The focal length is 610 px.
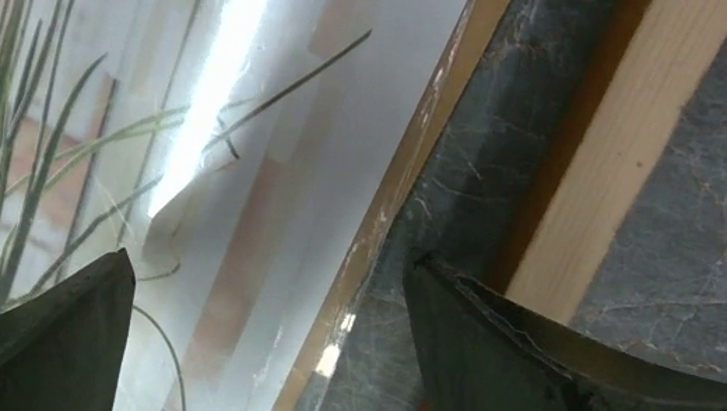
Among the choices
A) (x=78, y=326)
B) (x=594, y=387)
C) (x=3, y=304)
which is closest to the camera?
(x=594, y=387)

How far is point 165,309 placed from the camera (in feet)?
0.528

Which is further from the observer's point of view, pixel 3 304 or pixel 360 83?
pixel 3 304

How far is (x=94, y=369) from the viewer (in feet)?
0.365

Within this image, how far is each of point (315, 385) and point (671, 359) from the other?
8.9 cm

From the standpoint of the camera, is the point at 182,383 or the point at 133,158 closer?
the point at 133,158

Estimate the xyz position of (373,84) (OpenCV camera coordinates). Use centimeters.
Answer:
(0.2, -2.7, 13.8)

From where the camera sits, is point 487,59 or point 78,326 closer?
point 78,326

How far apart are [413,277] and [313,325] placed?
0.030 metres

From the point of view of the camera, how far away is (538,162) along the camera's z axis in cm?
14.6

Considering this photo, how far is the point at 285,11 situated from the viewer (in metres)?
0.135

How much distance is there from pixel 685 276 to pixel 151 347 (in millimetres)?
136

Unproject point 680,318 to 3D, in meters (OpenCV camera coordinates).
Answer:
(0.074, 0.027, 0.155)

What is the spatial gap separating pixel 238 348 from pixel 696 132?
0.121m

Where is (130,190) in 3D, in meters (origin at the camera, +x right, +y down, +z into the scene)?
(-0.061, -0.004, 0.151)

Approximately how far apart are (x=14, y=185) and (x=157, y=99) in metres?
0.050

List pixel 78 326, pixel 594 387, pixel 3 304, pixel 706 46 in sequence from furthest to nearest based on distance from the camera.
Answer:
pixel 3 304 > pixel 706 46 > pixel 78 326 > pixel 594 387

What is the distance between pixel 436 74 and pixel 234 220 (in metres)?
0.060

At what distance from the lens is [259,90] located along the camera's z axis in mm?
140

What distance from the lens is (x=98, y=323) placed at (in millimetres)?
113

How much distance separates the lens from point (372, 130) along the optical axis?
0.142 metres

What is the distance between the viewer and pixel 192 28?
137 mm

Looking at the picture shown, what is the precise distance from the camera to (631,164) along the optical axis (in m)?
0.142
